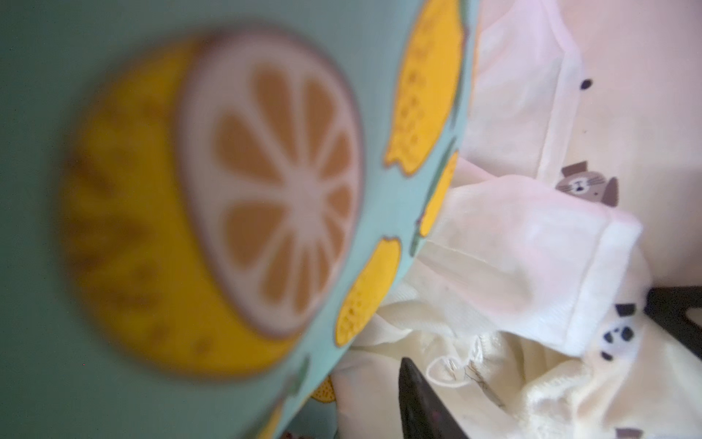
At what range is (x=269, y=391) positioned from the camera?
52mm

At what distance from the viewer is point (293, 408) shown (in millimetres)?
64

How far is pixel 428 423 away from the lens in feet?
0.232
